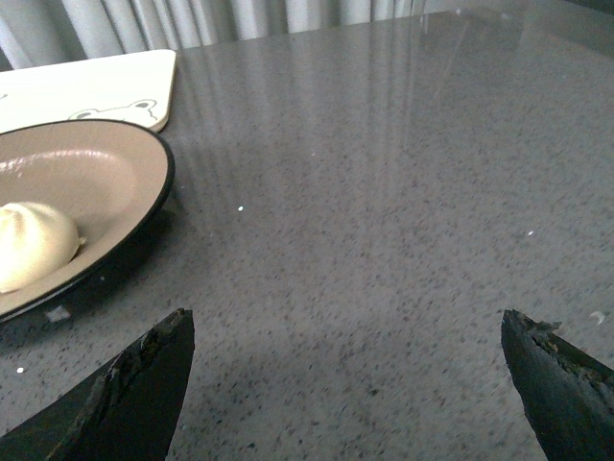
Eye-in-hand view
Along the direction of approach, how far does the cream-white bun at (x=34, y=245) lie ahead of the tips? Report lengths in millimetres.
Looking down the gripper's axis, the fingertips are behind the cream-white bun at (x=34, y=245) by 97 mm.

Tell me the along-axis distance from the gripper's tips to the beige plate at (x=145, y=163). Report lengths in millimetres.
The fingertips would draw level with the beige plate at (x=145, y=163) after a forward move of 186 mm.

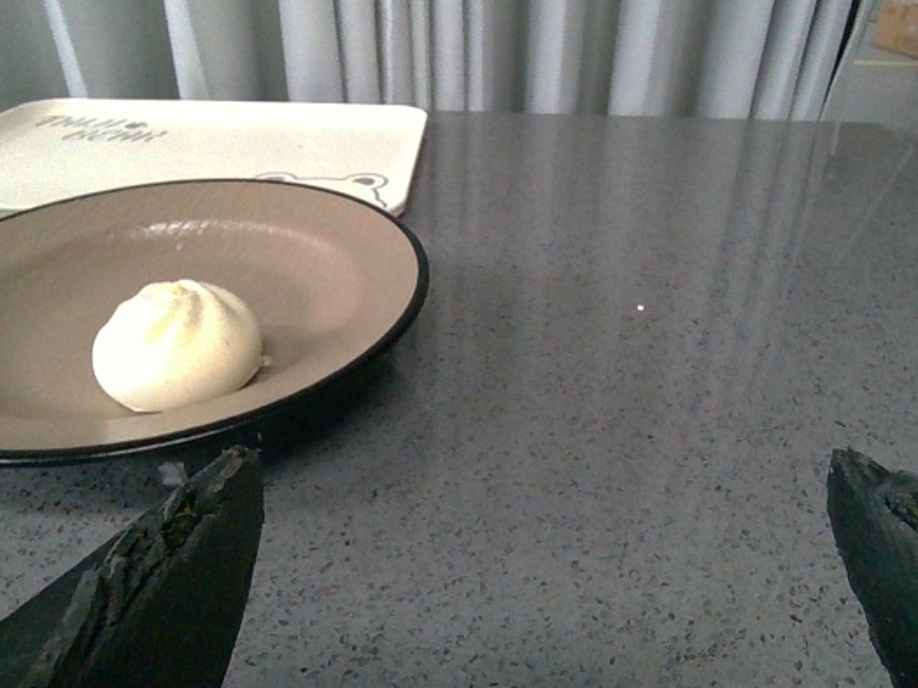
Along the direction of approach, how far does the plate at (x=324, y=261) lie ahead of the tips? Report lengths in millimetres.
Looking down the gripper's axis, the fingertips are behind the plate at (x=324, y=261) by 226 mm.

Tell me the along-axis distance from the gripper's tips to the bun at (x=176, y=344). Report lengths in millimetres.
The fingertips would draw level with the bun at (x=176, y=344) after a forward move of 121 mm.

